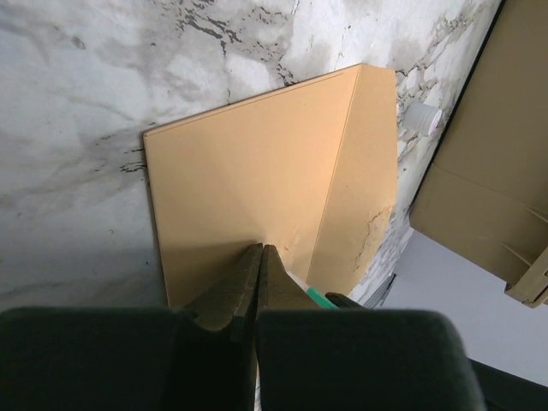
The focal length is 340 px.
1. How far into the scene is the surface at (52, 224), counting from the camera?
71 millimetres
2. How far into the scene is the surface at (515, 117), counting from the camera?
355 millimetres
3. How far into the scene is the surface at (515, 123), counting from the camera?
357 millimetres
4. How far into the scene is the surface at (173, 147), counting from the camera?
86 millimetres
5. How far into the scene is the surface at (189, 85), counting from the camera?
83 millimetres
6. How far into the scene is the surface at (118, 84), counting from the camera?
68 millimetres
